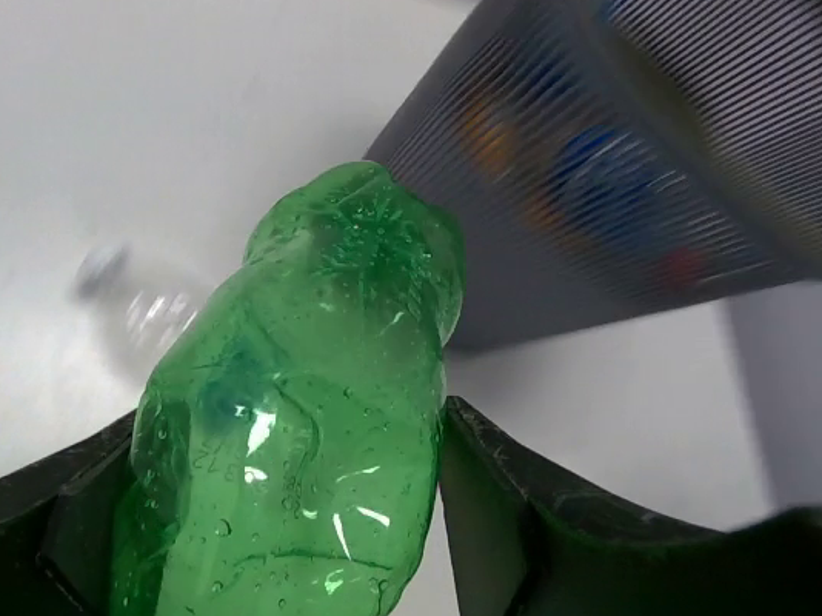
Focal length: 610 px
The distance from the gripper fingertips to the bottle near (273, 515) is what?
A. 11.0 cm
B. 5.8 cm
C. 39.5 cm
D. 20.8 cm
B

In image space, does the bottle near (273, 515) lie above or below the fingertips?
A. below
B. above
A

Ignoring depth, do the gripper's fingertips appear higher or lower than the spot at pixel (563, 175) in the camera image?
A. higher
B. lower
B

